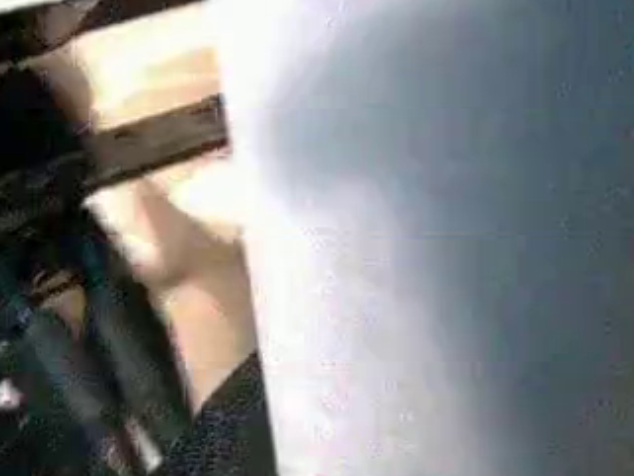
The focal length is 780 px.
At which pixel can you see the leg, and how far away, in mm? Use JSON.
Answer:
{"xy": [520, 220], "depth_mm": 42}

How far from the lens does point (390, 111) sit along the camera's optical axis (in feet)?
0.138

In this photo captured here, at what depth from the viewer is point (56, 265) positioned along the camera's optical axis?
0.191 metres

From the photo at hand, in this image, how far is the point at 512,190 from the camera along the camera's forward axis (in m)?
0.041

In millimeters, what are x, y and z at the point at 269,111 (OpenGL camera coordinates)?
(-3, 7, -48)

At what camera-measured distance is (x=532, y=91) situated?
0.039 m

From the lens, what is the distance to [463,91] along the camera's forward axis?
0.040 meters

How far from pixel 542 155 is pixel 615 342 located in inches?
0.51

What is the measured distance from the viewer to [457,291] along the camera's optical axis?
0.045 m

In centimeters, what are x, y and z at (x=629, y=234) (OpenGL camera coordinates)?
(1.7, 0.0, -4.1)

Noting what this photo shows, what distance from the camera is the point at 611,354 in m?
0.045

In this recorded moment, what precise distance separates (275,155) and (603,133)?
2.0cm

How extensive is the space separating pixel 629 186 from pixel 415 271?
1.3 cm

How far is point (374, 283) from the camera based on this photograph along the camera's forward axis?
0.048m
